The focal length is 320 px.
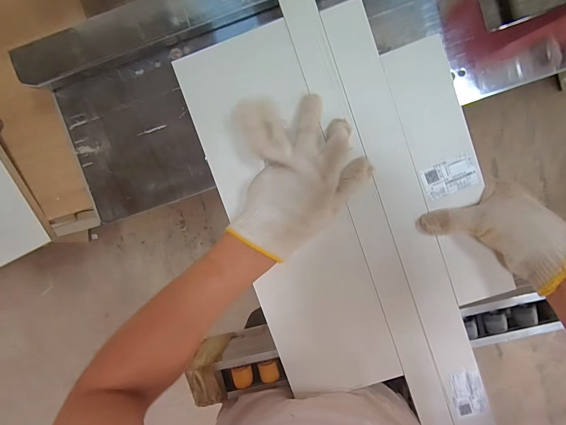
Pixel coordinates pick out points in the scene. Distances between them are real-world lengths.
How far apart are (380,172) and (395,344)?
0.21 meters

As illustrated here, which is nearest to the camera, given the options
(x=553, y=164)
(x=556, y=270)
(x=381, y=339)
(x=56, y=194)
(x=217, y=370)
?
(x=556, y=270)

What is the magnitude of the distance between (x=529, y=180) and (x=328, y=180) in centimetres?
145.2

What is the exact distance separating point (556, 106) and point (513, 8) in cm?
132.1

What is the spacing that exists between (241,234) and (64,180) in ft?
1.22

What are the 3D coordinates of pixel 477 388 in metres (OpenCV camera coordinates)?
(0.242, 0.218, 0.401)

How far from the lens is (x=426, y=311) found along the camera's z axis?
39.3cm

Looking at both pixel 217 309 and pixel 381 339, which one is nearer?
pixel 217 309

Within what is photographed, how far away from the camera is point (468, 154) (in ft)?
1.22

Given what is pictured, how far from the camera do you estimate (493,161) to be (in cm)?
136.9

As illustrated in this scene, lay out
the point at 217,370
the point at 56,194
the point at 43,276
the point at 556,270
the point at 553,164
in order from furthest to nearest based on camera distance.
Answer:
the point at 43,276 > the point at 553,164 > the point at 56,194 > the point at 217,370 > the point at 556,270

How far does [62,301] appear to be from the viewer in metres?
1.70

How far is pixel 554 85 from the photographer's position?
131.8 centimetres

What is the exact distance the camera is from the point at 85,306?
1714 mm

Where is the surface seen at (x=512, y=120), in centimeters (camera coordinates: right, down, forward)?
(92.8, -37.0, 130.0)

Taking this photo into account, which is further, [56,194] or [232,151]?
[56,194]

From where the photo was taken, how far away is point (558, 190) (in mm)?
1408

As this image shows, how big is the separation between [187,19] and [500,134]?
1395mm

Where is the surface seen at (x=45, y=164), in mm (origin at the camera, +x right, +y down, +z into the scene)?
(-379, -76, 513)

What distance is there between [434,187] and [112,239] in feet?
4.72

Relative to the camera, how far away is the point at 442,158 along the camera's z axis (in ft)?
1.23

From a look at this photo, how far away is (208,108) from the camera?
0.38 metres
